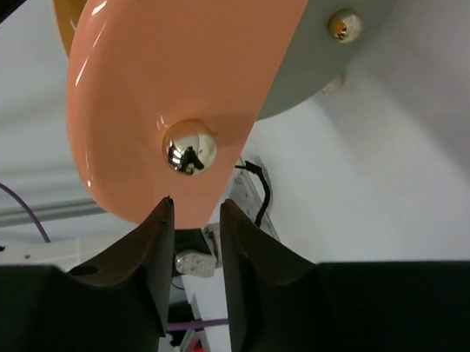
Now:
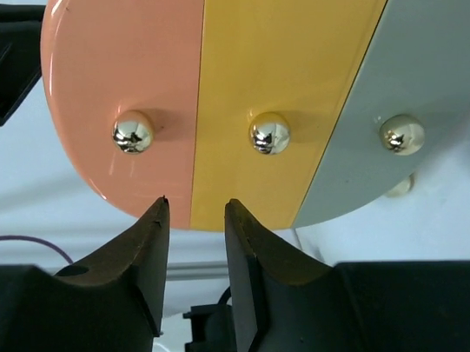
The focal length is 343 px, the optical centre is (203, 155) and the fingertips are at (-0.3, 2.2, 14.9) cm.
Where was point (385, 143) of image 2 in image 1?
[332, 33]
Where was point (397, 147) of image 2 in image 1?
[342, 35]
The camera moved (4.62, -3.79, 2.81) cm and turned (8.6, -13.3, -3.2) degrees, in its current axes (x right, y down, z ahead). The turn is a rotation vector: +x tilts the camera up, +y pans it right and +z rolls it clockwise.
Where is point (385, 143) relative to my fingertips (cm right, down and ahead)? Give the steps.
Same point in image 1: (332, 33)
Lens distortion: small
With the camera's turn undone = (332, 33) rotated by (-8.6, 13.3, 3.2) degrees = (432, 87)
Shift in y = 87 - 143 = -56 px
Pixels from centre = 87 - 155 = -68 px
Depth = (focal length · move down - pixels from centre · move ahead) / shift = (343 · (-3.79) - (-68) · 2.81) / (-56) = (-1299.97 - (-191.08)) / (-56) = -1108.89 / (-56) = 19.8 cm
Right of the camera = (x - centre x) · depth / focal length = (385 - 203) · 19.8 / 343 = 10.5 cm
Down from the camera = (y - centre y) · depth / focal length = (143 - 155) · 19.8 / 343 = -0.7 cm
From the fingertips = (right, down, depth) - fingertips = (10.5, -0.7, 19.8) - (-0.3, 2.2, 14.9) = (10.8, -2.9, 4.9) cm
Between the fingers? no
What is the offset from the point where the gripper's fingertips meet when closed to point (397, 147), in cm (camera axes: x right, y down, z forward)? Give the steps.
Same point in image 1: (342, 35)
Lens distortion: small
With the camera's turn undone = (342, 35) rotated by (-8.6, 13.3, 3.2) degrees = (444, 89)
Shift in y = 89 - 147 = -58 px
Pixels from centre = 89 - 155 = -66 px
Depth = (focal length · move down - pixels from centre · move ahead) / shift = (343 · (-3.79) - (-66) · 2.81) / (-58) = (-1299.97 - (-185.46)) / (-58) = -1114.51 / (-58) = 19.2 cm
Right of the camera = (x - centre x) · depth / focal length = (397 - 203) · 19.2 / 343 = 10.9 cm
Down from the camera = (y - centre y) · depth / focal length = (147 - 155) · 19.2 / 343 = -0.4 cm
From the fingertips = (right, down, depth) - fingertips = (10.9, -0.4, 19.2) - (-0.3, 2.2, 14.9) = (11.2, -2.6, 4.3) cm
Between the fingers? no
